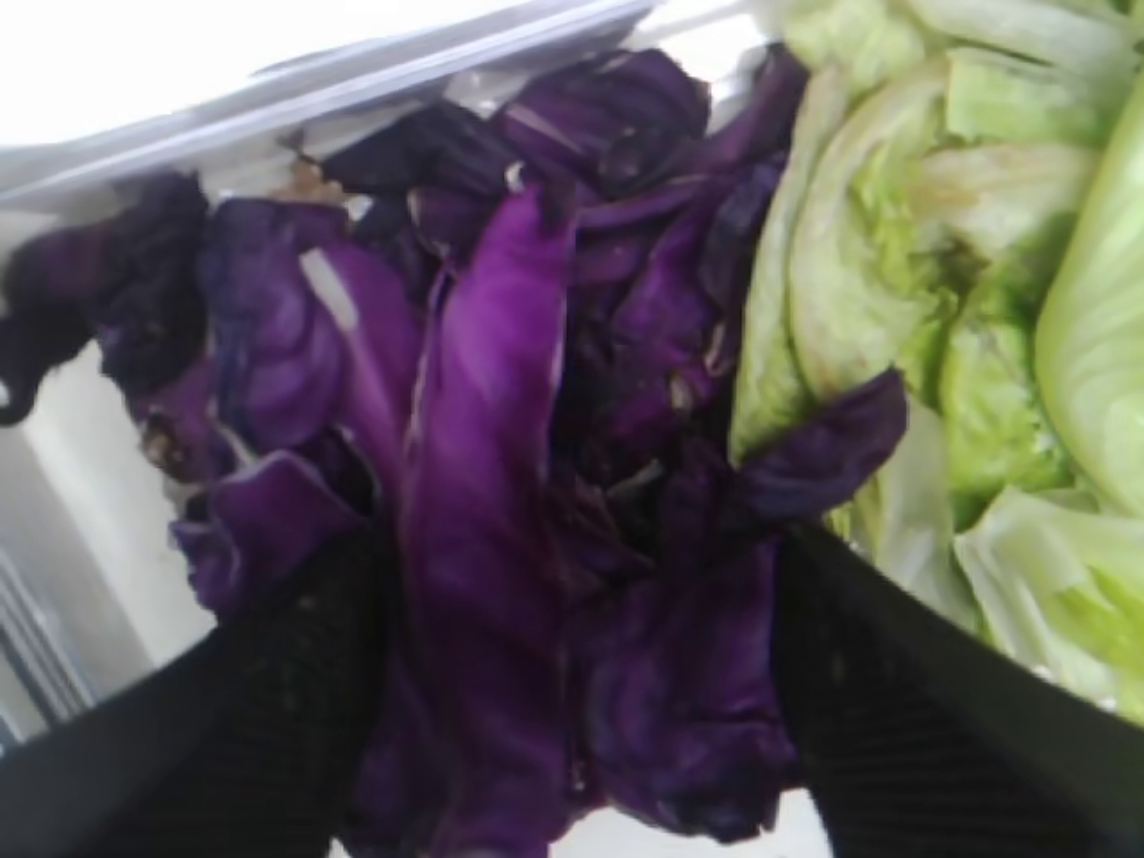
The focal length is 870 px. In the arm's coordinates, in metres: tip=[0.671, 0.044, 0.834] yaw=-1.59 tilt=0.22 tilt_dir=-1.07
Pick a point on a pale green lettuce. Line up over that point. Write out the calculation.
Pale green lettuce: pixel (932, 304)
Spot straight below the gripper: (576, 580)
Error right in the image ≈ 0.058 m
Error up in the image ≈ 0.035 m
Image right, in the arm's axes = (cos(yaw), sin(yaw)) = (cos(-1.59), sin(-1.59)) = (-0.019, -1.000)
Image up, in the arm's axes = (-sin(yaw), cos(yaw)) = (1.000, -0.019)
Move = error right * image right + error up * image up = 0.058 * (-0.019, -1.000) + 0.035 * (1.000, -0.019) = (0.034, -0.059) m
Target = tip + move = (0.671, 0.044) + (0.034, -0.059) = (0.705, -0.015) m
Distance to move = sqrt(0.034^2 + (-0.059)^2) = 0.068 m
Lined up before the move (within 0.02 m)? 0.068 >= 0.02, so no
